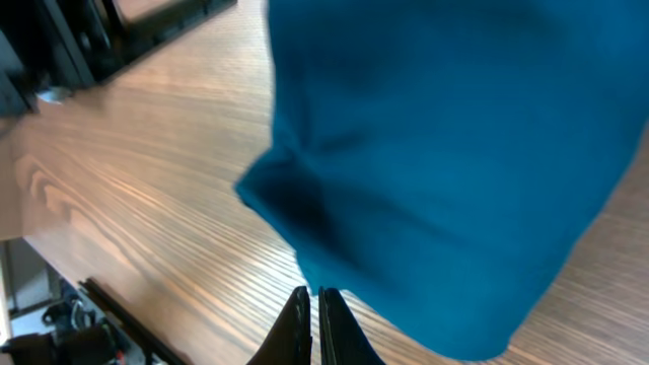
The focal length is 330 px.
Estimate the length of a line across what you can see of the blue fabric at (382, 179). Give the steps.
True size ≈ 25.2 cm
Edge pixels: (241, 179), (618, 179)
Apparent size = 618 - 241 = 377 px
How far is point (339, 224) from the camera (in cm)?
24.3
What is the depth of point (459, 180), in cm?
19.0
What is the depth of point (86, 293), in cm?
56.0
